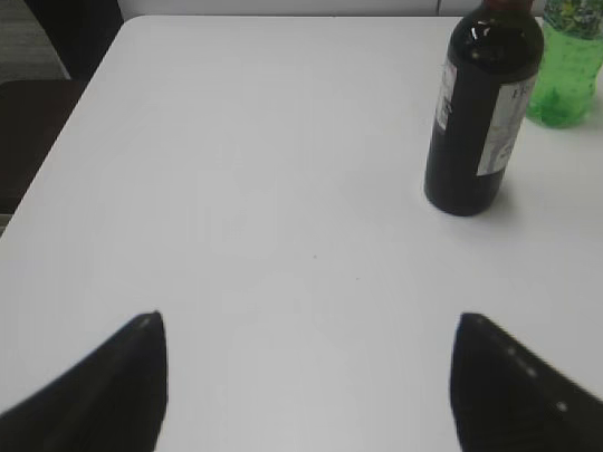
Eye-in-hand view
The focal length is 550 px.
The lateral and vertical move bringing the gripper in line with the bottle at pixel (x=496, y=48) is 0.116 m to the right and 0.046 m up.
